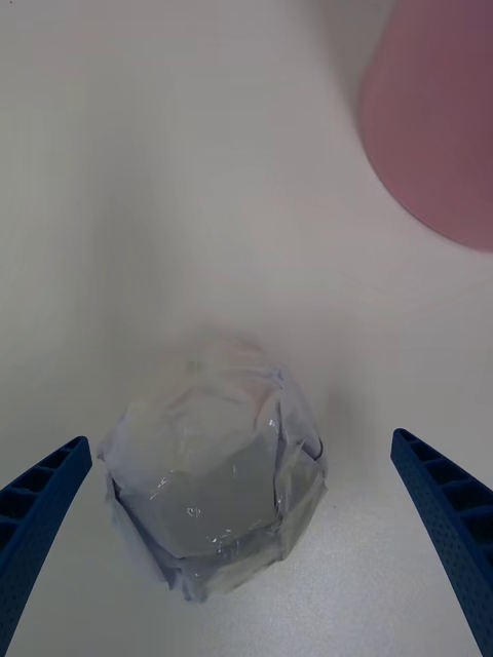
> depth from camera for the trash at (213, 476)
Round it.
11 centimeters.
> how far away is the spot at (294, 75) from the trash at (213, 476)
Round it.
21 centimeters.
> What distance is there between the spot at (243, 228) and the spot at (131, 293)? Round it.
6 centimeters.
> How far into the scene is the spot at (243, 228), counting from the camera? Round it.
20 centimeters.
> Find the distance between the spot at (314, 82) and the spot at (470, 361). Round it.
17 centimeters.
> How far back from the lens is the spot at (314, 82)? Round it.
22 centimeters.
